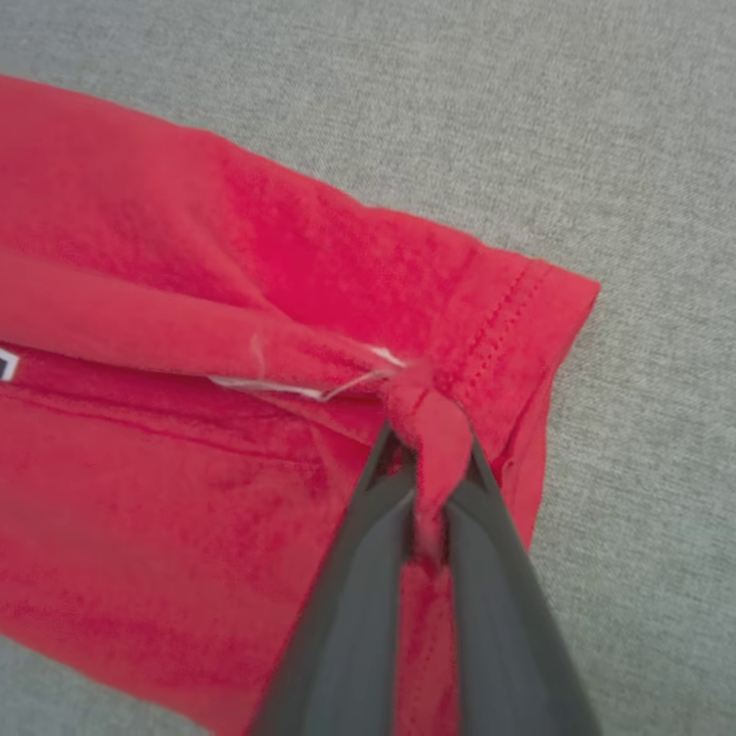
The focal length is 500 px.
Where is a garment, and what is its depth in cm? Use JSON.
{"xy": [155, 325], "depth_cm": 12.6}
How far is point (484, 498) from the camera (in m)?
0.078
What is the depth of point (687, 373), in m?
0.126
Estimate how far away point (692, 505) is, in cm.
11.9
